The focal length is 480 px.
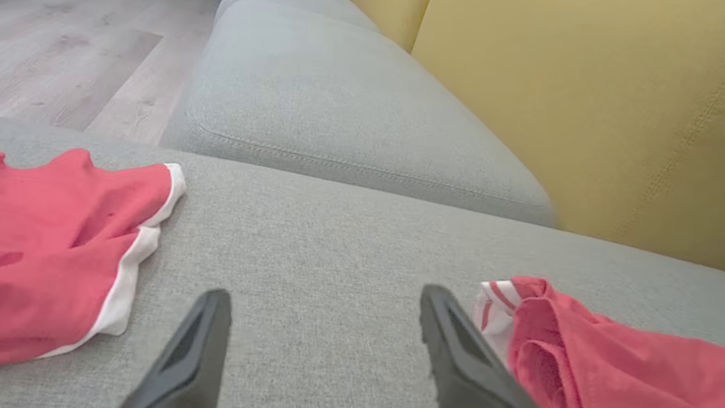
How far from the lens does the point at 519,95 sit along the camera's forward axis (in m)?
0.96

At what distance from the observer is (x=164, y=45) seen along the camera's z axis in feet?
6.81

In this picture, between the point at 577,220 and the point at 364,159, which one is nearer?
the point at 364,159

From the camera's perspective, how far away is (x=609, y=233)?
70.7 centimetres

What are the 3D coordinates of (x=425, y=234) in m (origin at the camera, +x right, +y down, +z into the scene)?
(0.050, 0.025, 0.391)

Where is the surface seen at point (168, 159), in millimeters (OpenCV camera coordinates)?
(-160, -37, 393)

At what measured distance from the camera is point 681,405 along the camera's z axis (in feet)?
0.74

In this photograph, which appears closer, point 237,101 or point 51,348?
point 51,348

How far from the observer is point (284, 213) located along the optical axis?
352 mm

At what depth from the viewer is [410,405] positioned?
8.77 inches

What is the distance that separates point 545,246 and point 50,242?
1.272 ft

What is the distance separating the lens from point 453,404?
0.08 metres

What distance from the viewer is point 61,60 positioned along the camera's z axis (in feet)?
5.08

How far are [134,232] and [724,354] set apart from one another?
0.35m

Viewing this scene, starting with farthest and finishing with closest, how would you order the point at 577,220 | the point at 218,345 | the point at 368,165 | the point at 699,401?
the point at 577,220, the point at 368,165, the point at 699,401, the point at 218,345

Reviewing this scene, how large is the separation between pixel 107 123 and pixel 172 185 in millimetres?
1111

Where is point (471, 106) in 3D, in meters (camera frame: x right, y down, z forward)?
(0.242, -0.215, 1.134)

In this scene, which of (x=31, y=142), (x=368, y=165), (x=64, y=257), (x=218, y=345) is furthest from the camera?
(x=368, y=165)

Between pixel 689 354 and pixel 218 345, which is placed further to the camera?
pixel 689 354

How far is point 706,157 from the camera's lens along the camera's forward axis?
63.6 centimetres

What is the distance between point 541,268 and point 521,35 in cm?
75.2

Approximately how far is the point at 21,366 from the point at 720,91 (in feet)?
2.44

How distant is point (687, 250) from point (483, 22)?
28.29 inches
